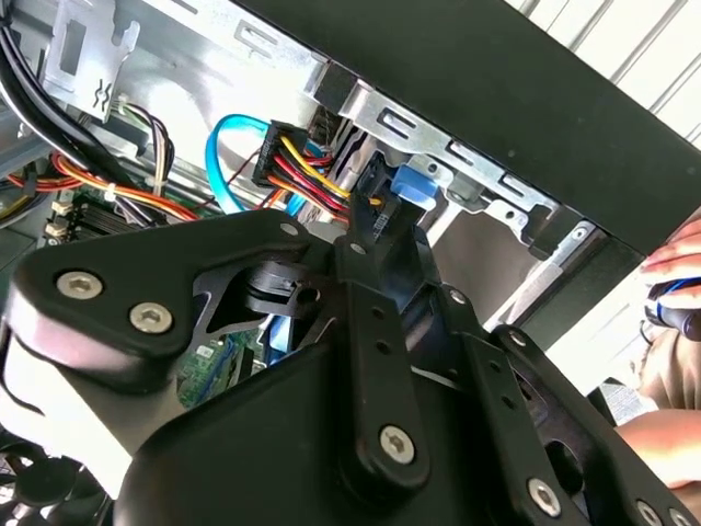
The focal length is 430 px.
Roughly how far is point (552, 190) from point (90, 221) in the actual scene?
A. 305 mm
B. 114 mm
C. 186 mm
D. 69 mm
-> A
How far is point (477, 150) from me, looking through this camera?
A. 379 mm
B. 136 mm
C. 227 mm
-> B
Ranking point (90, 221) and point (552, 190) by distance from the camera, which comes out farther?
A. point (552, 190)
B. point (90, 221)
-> B
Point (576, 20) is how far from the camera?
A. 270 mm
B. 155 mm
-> A
